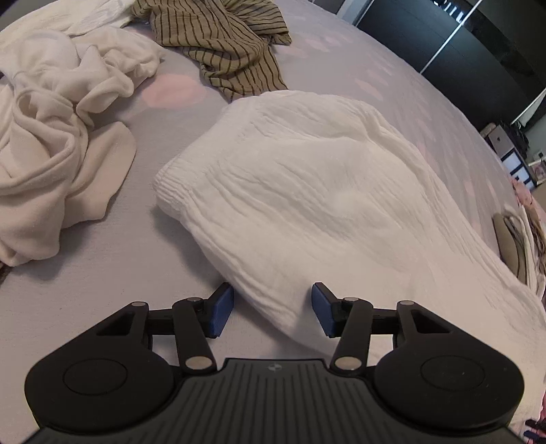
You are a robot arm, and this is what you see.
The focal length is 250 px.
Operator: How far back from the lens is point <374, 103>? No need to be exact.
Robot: 16 inches
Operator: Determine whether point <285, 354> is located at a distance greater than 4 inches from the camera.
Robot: yes
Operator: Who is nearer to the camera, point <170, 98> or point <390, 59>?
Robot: point <170, 98>
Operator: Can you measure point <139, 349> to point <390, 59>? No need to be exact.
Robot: 47 inches
